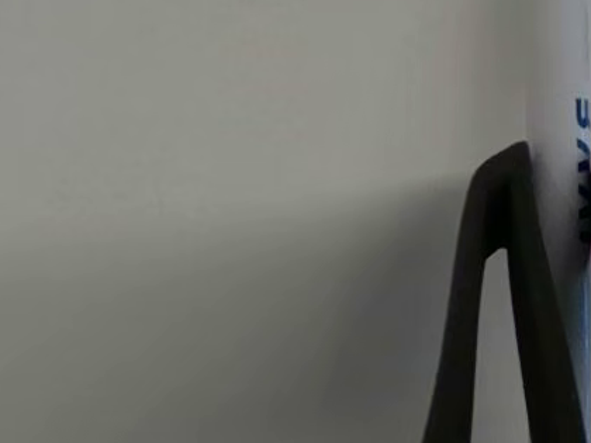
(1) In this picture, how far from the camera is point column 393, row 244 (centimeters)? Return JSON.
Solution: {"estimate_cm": 13.3}
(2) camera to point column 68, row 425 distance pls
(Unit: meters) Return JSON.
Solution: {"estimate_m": 0.128}
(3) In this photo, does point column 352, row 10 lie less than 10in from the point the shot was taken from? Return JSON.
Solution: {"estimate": true}
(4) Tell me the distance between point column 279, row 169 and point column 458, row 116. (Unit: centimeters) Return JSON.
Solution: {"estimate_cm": 2.7}
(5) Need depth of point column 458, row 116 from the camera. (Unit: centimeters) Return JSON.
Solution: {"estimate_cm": 13.4}
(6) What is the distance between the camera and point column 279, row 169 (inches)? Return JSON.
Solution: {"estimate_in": 5.2}
